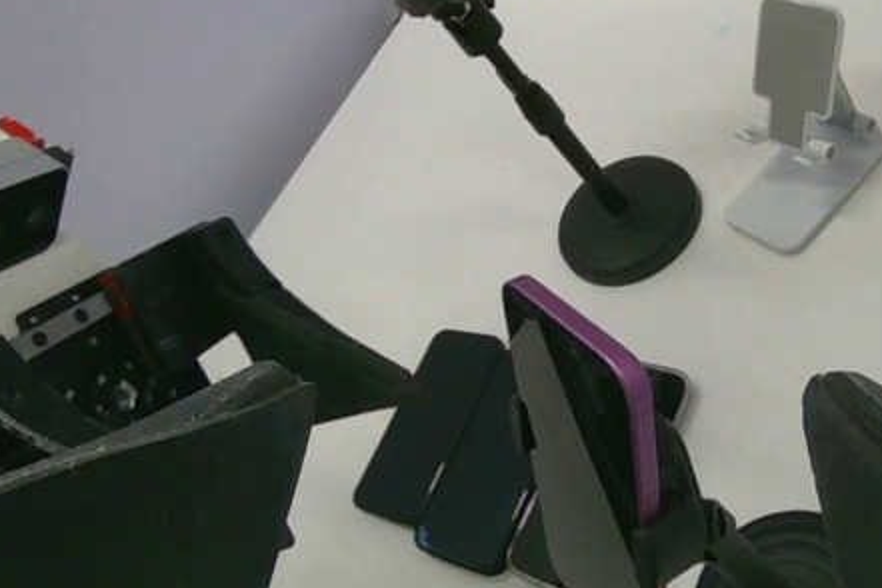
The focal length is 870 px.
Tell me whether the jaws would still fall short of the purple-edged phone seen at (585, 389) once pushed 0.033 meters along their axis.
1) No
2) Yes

2)

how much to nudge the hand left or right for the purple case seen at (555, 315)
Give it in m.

0.002 meters left

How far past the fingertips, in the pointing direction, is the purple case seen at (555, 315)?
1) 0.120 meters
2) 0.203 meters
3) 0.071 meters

3)

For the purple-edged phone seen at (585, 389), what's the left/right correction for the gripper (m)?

0.007 meters right

